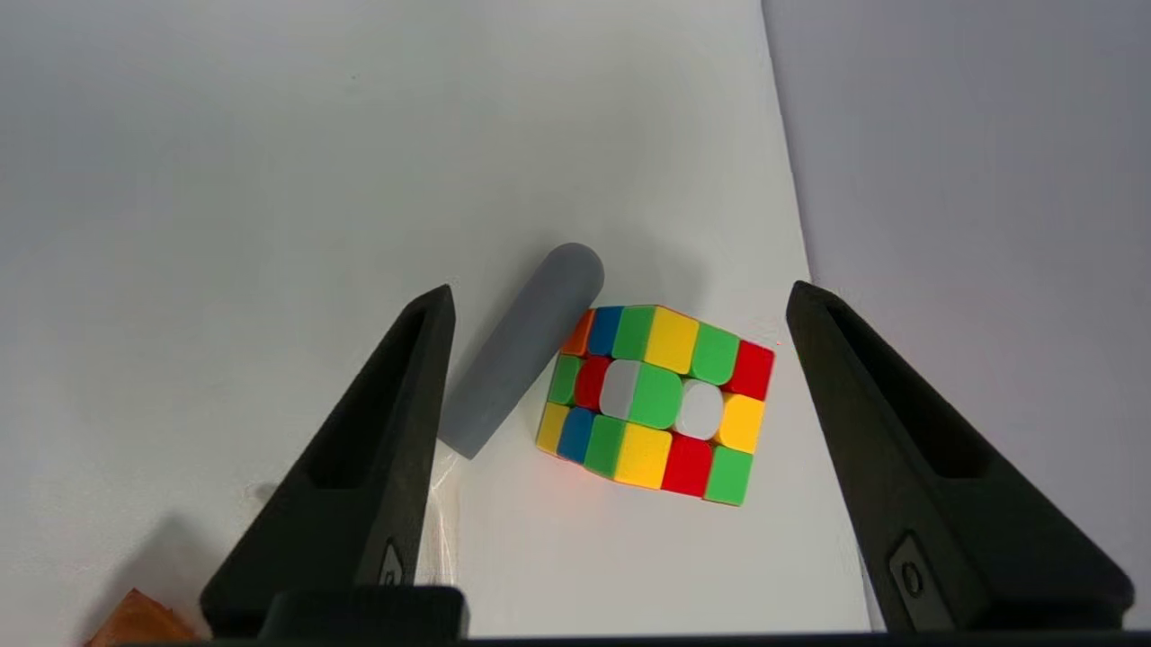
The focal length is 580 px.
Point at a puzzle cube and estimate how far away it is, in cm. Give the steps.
Pixel: (657, 394)
Endpoints: (636, 485), (678, 313)
Apparent size = √((678 - 636)² + (485 - 313)²) = 177 px
True size ≈ 5.6 cm
Depth = focal length · true size / apparent size = 580 · 5.6 / 177 = 18.4 cm
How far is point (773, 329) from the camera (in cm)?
28.9
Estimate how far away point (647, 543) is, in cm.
25.1
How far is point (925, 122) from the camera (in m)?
0.235
